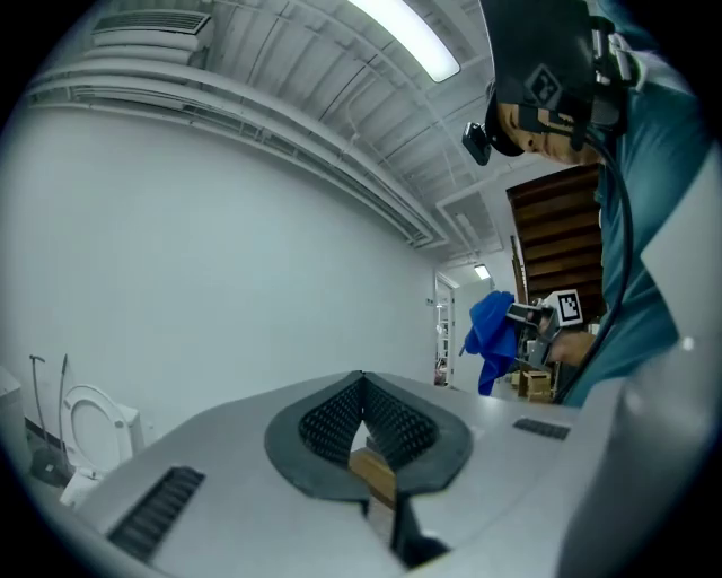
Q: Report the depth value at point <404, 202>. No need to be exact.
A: 1.7 m
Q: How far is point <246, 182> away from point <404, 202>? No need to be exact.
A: 1.5 m
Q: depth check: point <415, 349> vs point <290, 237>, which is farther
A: point <415, 349>
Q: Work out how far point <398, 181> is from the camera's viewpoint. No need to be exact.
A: 1.7 m
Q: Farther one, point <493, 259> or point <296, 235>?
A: point <493, 259>
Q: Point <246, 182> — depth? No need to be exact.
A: 1.0 m
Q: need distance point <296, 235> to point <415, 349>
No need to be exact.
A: 1.9 m
